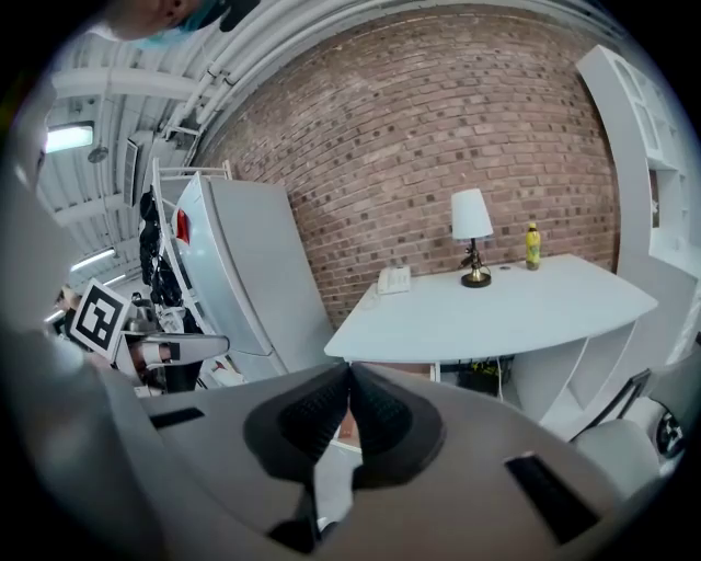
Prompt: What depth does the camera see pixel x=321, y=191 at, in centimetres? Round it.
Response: 92

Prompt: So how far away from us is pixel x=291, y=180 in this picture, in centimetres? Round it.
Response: 96

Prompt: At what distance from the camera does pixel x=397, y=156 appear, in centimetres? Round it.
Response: 72

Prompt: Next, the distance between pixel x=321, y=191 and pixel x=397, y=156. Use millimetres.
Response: 476

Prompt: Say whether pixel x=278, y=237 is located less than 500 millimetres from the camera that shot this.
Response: nope

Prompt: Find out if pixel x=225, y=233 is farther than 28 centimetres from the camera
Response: yep

